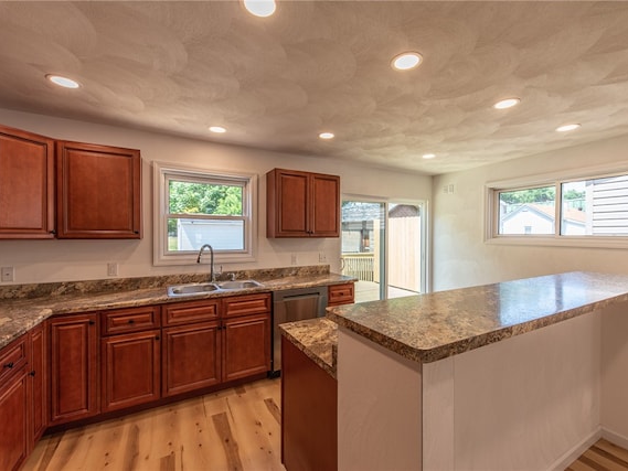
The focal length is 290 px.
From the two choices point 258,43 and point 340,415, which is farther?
point 258,43

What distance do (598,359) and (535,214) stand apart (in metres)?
2.27

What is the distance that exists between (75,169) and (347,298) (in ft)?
9.31

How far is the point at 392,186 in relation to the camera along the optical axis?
14.8 feet

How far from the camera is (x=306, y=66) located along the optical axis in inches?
66.6

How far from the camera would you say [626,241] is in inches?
109

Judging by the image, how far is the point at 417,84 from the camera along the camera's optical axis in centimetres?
187

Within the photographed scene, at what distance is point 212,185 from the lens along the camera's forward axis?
129 inches

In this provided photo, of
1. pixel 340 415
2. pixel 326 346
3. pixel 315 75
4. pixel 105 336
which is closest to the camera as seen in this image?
pixel 340 415

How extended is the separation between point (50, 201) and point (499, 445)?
10.8 feet

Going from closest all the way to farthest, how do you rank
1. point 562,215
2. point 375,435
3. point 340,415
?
point 375,435 < point 340,415 < point 562,215

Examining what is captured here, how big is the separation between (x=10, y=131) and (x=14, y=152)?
0.14 m

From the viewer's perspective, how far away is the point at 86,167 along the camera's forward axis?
2.41 metres

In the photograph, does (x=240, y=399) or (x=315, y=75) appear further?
(x=240, y=399)

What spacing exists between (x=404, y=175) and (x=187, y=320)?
3742 millimetres

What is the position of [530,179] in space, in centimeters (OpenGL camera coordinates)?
(271, 71, -355)

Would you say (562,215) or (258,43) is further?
(562,215)

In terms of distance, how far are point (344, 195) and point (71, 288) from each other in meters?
3.21

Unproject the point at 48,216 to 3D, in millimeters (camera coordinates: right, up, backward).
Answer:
(-2058, 146, -2240)

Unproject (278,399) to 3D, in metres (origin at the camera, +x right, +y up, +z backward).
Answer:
(-0.31, -1.46, -2.54)

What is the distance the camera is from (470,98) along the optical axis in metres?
2.07

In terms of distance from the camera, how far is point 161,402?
2457 mm

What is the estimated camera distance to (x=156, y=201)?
9.48 ft
